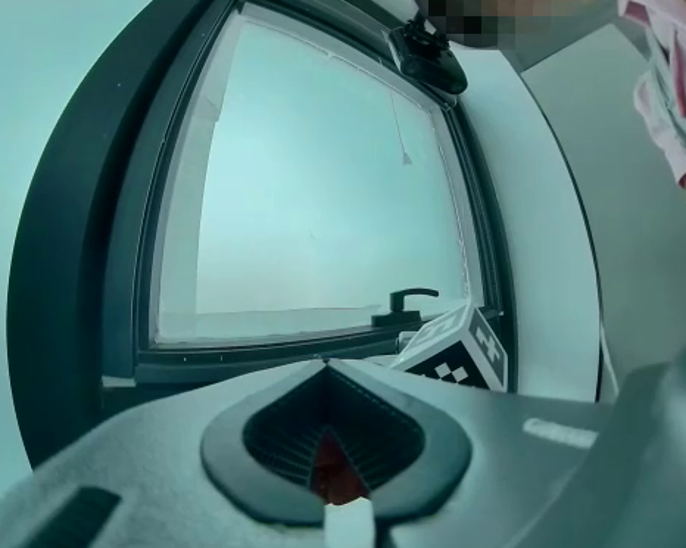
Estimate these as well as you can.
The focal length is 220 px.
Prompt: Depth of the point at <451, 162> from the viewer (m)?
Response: Measured from the camera, the point at <451, 162> is 0.696 metres away.

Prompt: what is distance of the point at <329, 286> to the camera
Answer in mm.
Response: The distance between the lens and the point at <329, 286> is 374 millimetres.

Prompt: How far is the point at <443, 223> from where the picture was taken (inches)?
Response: Relative to the camera, the point at <443, 223> sits at a depth of 24.9 inches.

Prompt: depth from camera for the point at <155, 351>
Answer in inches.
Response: Seen from the camera, the point at <155, 351> lies at a depth of 7.0 inches.

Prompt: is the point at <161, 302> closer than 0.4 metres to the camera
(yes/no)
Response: Yes

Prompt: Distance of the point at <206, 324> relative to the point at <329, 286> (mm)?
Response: The straight-line distance between the point at <329, 286> and the point at <206, 324> is 198 millimetres.

